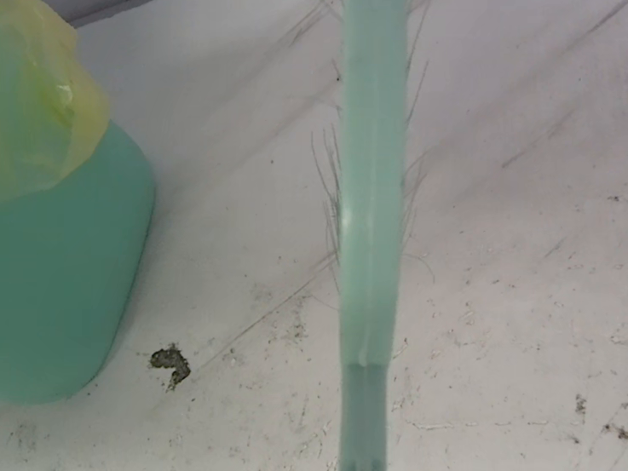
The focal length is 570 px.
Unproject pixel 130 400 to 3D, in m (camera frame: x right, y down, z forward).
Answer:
(-0.115, 0.100, 0.363)

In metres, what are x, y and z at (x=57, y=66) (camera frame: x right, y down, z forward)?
(-0.130, -0.078, 0.319)

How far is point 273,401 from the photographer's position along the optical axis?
1.052 feet

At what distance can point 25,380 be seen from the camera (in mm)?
344

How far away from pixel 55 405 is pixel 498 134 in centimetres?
32.5

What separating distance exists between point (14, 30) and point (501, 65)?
249 millimetres

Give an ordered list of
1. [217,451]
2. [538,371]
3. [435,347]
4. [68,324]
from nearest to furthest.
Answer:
[538,371], [435,347], [217,451], [68,324]

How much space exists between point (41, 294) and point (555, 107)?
0.294 meters

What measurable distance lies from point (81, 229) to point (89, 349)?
0.074 metres

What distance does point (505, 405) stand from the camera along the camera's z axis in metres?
0.267

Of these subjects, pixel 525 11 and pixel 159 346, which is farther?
pixel 159 346

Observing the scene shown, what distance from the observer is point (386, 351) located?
97mm

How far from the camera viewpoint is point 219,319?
0.355 metres

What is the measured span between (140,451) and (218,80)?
24.0 cm

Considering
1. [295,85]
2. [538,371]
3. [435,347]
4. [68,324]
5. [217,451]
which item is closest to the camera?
[538,371]

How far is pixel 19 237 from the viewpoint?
0.997 feet

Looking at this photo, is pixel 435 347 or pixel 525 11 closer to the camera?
pixel 435 347

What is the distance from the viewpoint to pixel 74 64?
34.0 cm

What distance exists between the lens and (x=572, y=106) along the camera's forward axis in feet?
1.004

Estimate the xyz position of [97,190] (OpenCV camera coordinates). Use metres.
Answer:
(-0.125, -0.022, 0.352)

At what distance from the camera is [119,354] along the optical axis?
14.96 inches

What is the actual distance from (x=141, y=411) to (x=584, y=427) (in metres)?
0.257

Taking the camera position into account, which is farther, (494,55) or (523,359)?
(494,55)
